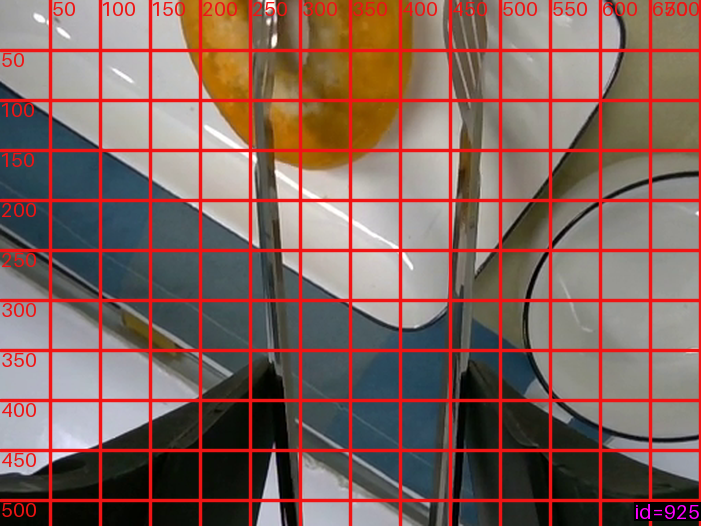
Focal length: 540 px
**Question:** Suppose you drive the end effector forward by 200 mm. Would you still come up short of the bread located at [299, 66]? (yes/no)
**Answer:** No

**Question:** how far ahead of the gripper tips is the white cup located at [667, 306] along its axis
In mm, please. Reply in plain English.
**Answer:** 69 mm or so.

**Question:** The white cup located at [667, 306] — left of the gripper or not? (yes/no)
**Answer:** No

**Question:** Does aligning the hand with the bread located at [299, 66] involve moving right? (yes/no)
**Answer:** No

